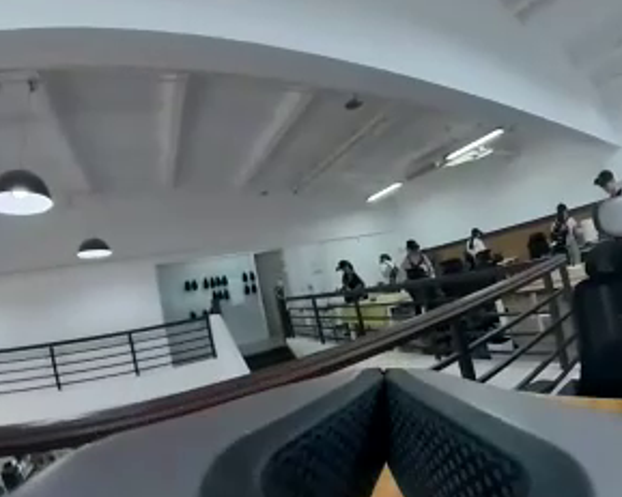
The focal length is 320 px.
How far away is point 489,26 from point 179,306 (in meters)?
6.613

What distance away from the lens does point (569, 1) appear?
80.78 inches

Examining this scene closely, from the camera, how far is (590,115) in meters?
2.811

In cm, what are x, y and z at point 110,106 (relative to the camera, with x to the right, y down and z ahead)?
(-243.9, -159.2, 349.3)

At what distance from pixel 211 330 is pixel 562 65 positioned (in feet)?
22.275

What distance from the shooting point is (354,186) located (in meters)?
6.531

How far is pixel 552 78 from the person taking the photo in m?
2.386

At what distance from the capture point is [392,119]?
4.370 meters

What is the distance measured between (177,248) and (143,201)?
1.061 m

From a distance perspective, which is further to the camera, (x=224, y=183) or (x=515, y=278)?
(x=224, y=183)

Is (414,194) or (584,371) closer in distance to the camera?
(584,371)

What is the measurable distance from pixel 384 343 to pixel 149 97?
383.4 centimetres

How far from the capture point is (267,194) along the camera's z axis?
6.739 metres

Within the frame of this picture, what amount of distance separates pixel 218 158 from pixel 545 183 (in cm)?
557.8

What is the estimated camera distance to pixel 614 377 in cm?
85.0

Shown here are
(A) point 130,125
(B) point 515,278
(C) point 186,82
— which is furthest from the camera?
(A) point 130,125

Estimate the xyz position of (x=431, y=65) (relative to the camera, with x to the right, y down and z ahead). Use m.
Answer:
(0.633, -1.015, 1.528)

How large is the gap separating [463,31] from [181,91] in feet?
9.887

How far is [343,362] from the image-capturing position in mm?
1105

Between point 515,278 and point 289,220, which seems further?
point 289,220

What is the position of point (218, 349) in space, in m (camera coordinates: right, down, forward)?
(-1.654, 1.780, 5.773)

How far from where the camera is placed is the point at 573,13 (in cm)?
220.7

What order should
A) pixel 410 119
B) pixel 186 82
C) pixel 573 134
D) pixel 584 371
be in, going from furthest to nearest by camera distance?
pixel 410 119 > pixel 186 82 > pixel 573 134 > pixel 584 371
